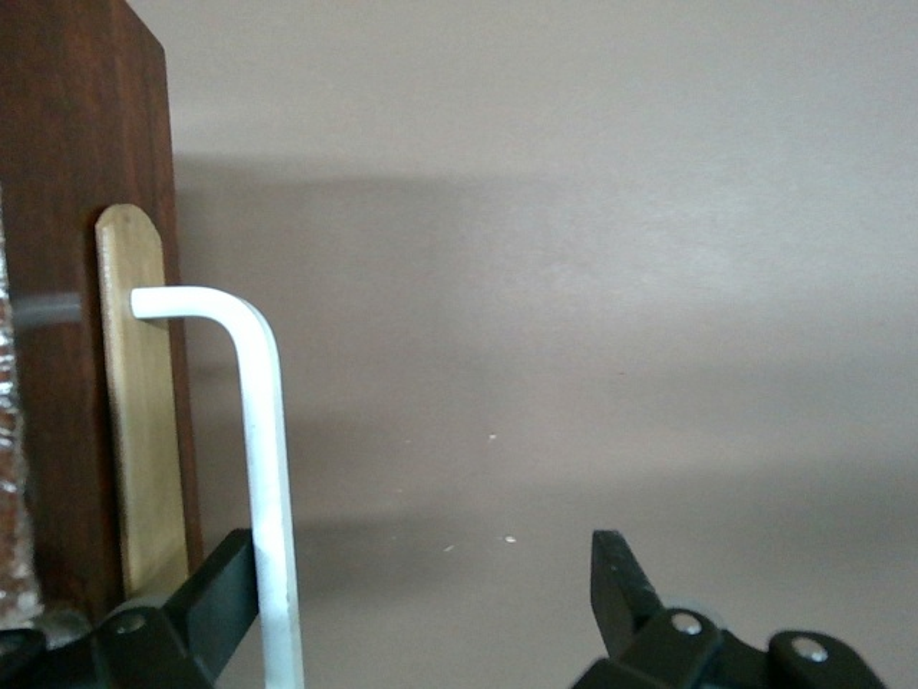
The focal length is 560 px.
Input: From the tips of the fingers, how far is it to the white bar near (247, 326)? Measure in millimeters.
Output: About 86 mm
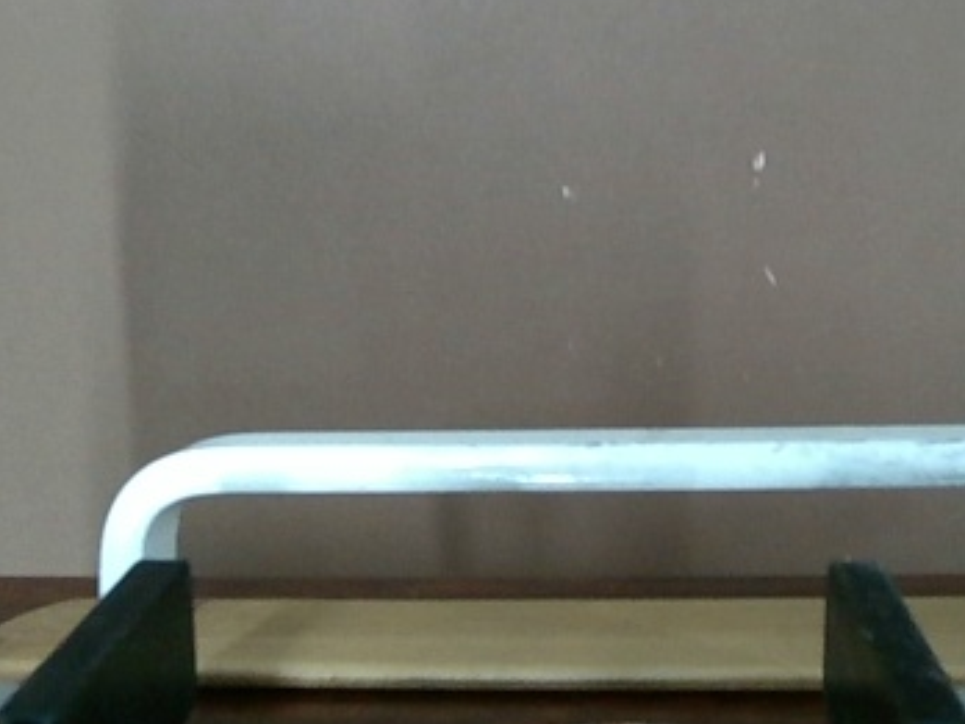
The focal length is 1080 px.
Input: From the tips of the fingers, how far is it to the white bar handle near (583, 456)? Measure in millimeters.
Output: About 30 mm
